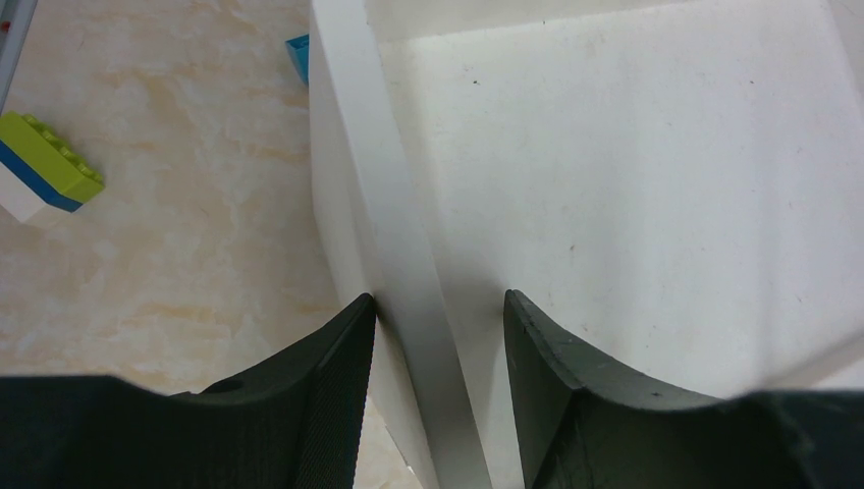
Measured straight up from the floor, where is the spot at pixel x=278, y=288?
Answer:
Its height is 0.0 cm.
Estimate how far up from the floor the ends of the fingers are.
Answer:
I'd estimate 23.8 cm.
